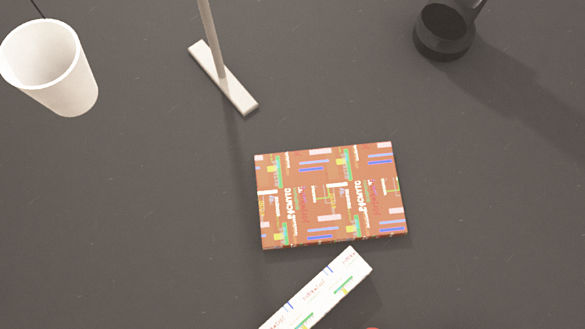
At what distance from the camera does the book at pixel column 328, row 196 appear? A rough figure will do. Spell it out. Eight hundred five millimetres.
Which of these is closer to the viewer: the cup at pixel column 46, row 62 or the point at column 299, row 42? The cup at pixel column 46, row 62.
the depth at the point at column 6, row 54? A rough figure will do. Spell it out. Five hundred fifty-seven millimetres.
is the point at column 474, row 30 closer than 400 millimetres to the camera
(Y/N) N.
